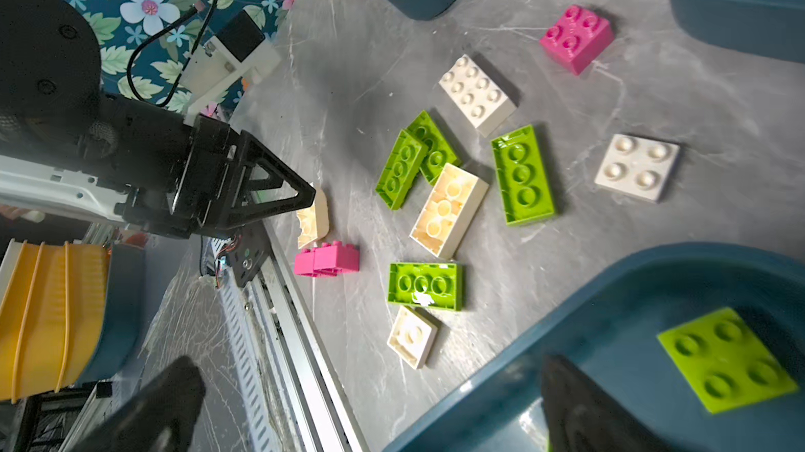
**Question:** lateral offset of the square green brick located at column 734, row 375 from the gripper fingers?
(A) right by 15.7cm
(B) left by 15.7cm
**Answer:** (A)

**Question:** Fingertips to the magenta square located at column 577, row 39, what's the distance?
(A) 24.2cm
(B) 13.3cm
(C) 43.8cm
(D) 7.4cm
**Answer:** (A)

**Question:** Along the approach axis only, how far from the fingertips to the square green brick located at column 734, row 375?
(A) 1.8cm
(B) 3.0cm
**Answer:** (B)

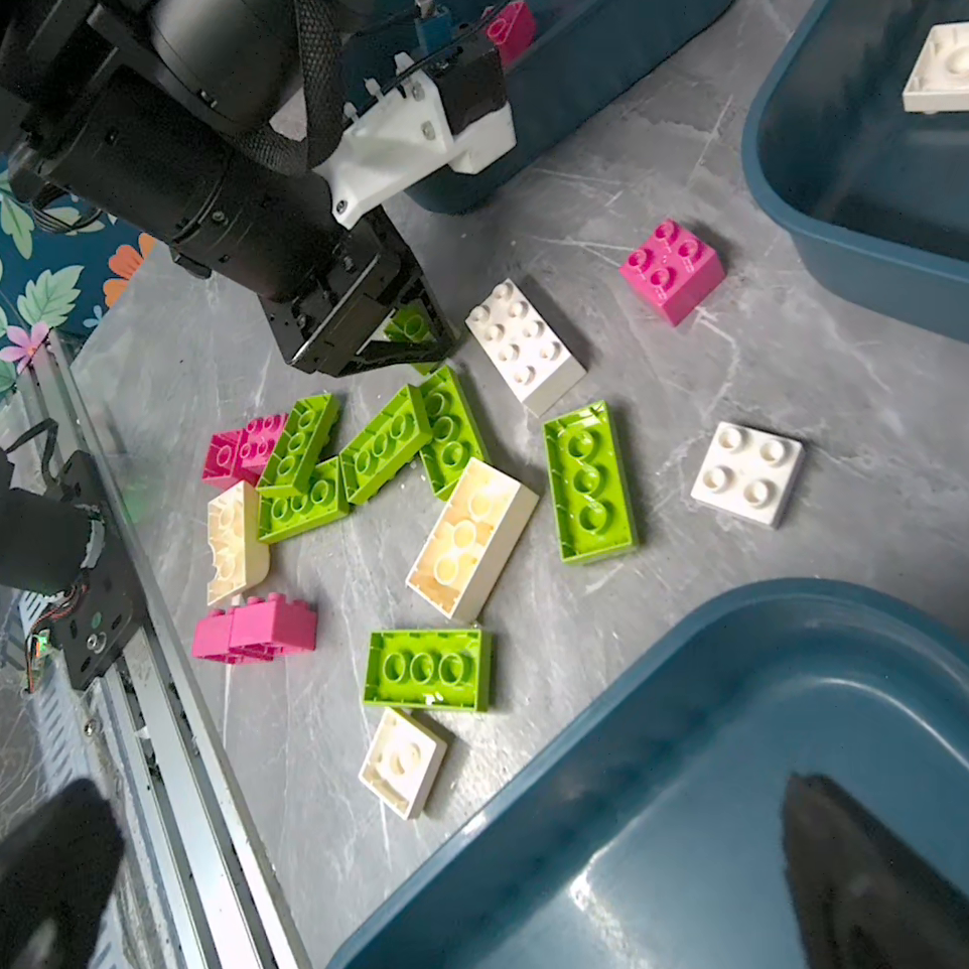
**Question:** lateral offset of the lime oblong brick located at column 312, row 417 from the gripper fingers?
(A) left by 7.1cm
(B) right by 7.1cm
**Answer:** (A)

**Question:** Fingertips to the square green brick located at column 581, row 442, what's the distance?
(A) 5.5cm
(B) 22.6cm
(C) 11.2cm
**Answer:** (B)

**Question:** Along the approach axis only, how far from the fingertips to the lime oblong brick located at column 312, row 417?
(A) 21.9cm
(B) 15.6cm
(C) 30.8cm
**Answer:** (C)

